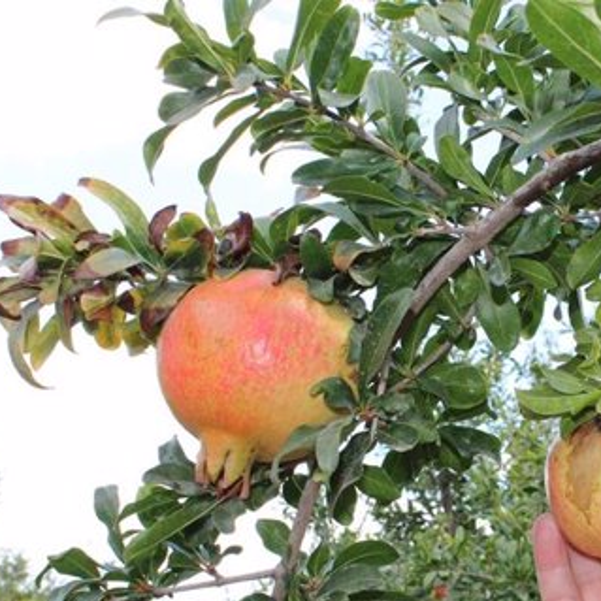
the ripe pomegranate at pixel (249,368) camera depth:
0.78m
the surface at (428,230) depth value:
0.82m
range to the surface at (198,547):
0.86m
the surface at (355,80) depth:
0.83m
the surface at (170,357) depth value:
0.79m
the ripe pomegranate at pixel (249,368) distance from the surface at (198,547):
0.12m
